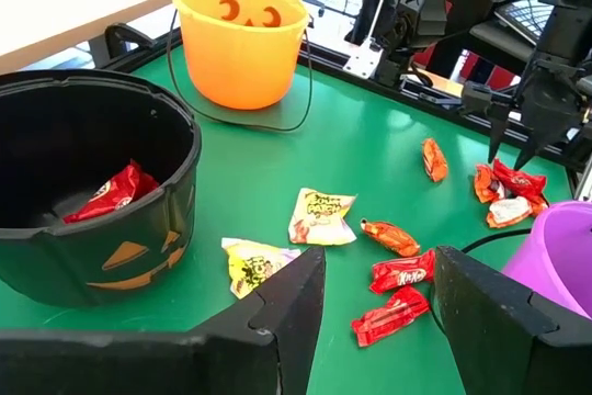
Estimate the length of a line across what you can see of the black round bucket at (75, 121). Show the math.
Actual size ≈ 19.4 cm
Edge pixels: (91, 70), (91, 304)
Size in the image = 304 − 70 = 234 px
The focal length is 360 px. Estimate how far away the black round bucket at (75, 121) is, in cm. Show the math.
Depth = focal length × actual size / size in the image = 360 × 19.4 / 234 = 29.8 cm
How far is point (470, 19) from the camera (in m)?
0.868
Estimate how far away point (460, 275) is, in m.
0.083
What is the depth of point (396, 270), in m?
0.371
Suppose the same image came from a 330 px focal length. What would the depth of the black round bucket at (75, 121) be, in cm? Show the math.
Depth = focal length × actual size / size in the image = 330 × 19.4 / 234 = 27.4 cm
